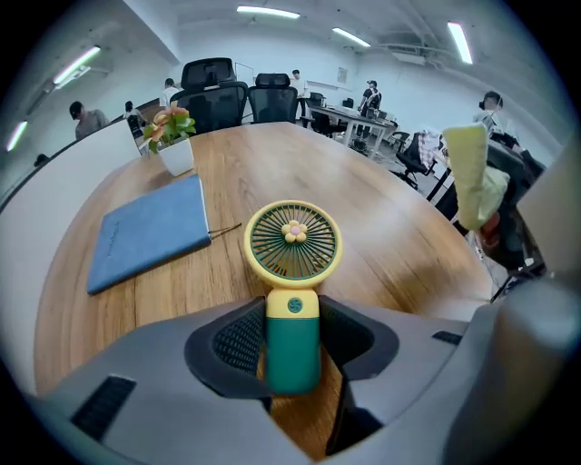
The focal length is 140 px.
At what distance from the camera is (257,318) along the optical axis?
79mm

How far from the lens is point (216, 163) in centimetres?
27.5

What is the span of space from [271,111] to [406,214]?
5.477 ft

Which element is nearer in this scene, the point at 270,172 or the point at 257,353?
the point at 257,353

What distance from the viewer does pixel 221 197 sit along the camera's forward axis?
196 millimetres

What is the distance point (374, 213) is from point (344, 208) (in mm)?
50

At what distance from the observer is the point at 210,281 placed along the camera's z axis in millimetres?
118

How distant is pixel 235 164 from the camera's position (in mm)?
269

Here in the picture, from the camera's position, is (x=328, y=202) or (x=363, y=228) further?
(x=328, y=202)

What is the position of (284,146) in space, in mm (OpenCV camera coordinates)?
(-17, -240, 352)

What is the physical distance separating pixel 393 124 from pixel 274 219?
546.1 cm

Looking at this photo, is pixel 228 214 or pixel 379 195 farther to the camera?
pixel 379 195

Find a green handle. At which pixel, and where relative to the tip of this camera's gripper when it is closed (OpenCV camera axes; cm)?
(293, 349), offset (-0.6, 2.4, -3.6)

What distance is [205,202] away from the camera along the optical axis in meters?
0.19

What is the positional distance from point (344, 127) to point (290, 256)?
3.26 meters

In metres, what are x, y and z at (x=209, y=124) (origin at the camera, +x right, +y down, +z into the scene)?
(-0.556, -0.731, 0.721)

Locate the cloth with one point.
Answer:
(473, 177)

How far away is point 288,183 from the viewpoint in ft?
0.74

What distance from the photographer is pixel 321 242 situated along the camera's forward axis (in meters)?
0.10
